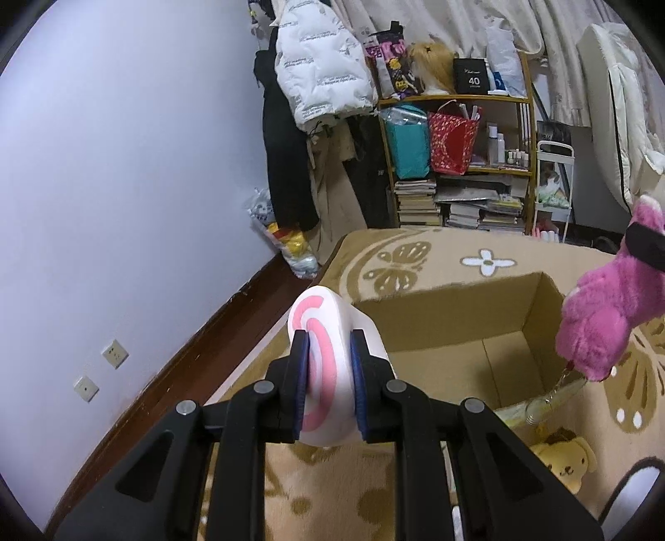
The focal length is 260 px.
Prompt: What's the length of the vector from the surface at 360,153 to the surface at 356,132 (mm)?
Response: Approximately 105 millimeters

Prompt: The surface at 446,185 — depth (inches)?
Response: Approximately 42.1 inches

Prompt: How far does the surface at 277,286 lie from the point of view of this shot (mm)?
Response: Approximately 1365 millimeters

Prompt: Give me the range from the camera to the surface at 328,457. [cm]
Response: Approximately 23.9 centimeters

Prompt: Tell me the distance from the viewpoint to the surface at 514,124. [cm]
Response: Approximately 84.9 centimeters

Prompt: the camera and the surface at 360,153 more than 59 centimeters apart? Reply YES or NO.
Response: YES

